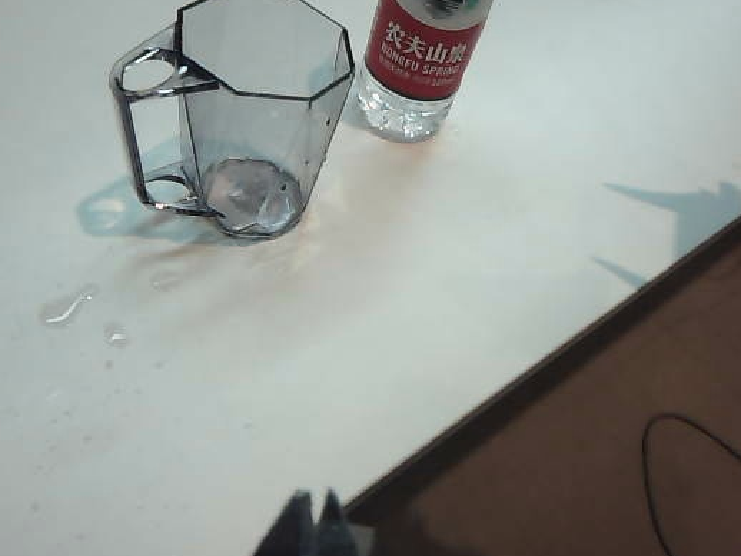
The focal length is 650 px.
1. To look directly at the mug, should a person facing the camera head-on turn right or left?
A. right
B. left
A
2. Would you be wrong to say the mug is in neither the centre nor the right of the picture?
A. no
B. yes
A
